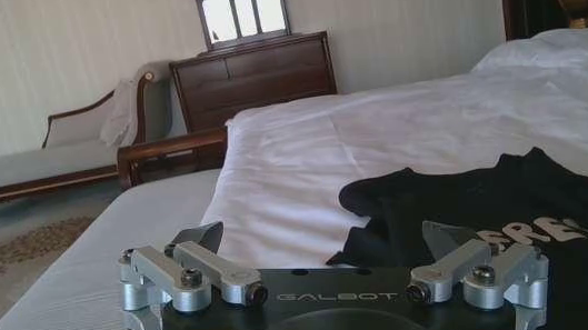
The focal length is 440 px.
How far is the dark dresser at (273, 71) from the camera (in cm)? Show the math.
Actual size ≈ 113.4 cm
Edges: (179, 99), (329, 56)
Apparent size = √((329 − 179)² + (99 − 56)²) = 156 px
Depth = focal length × actual size / apparent size = 440 × 113.4 / 156 = 319.8 cm
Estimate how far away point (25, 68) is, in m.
3.521
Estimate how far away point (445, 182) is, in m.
0.653
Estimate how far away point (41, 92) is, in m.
3.569
